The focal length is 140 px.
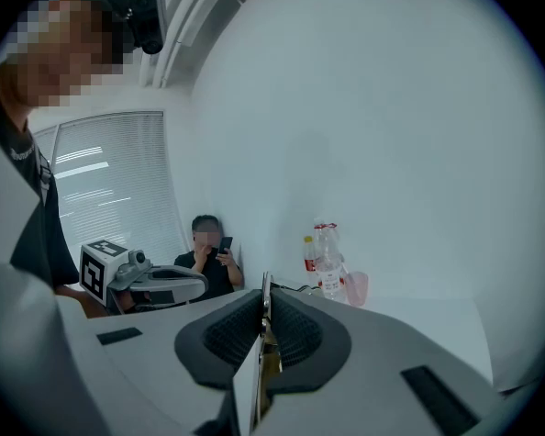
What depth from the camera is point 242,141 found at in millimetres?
595

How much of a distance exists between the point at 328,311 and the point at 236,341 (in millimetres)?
58

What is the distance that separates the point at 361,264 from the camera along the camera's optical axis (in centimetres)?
35.6

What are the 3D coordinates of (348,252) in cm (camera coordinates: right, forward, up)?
(22.6, 37.9, -10.3)

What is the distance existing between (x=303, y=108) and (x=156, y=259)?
1.423 m

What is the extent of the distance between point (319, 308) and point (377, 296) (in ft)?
1.453

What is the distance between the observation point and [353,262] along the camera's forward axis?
371mm

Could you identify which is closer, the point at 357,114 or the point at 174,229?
the point at 357,114

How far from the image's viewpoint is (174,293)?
0.456 ft

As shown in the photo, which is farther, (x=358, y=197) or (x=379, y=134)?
(x=358, y=197)

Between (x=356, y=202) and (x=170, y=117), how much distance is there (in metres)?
1.511

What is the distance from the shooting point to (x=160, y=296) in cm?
12.9

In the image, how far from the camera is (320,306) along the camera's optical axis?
7.1 cm

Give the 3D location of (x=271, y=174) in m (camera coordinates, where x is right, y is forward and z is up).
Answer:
(-0.005, 0.532, 0.170)

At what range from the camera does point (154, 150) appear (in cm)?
88.9

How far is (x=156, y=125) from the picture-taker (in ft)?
2.816

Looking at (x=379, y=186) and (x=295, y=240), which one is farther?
(x=295, y=240)

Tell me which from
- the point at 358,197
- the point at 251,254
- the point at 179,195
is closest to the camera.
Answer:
the point at 358,197

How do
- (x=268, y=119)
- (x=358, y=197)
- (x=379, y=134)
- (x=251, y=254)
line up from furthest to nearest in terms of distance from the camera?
(x=251, y=254) > (x=268, y=119) > (x=358, y=197) > (x=379, y=134)

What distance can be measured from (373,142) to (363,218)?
191mm

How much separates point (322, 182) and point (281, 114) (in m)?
0.260

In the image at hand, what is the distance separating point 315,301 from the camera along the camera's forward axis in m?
0.078

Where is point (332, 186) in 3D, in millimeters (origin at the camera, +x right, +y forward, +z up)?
(171, 373, 89)
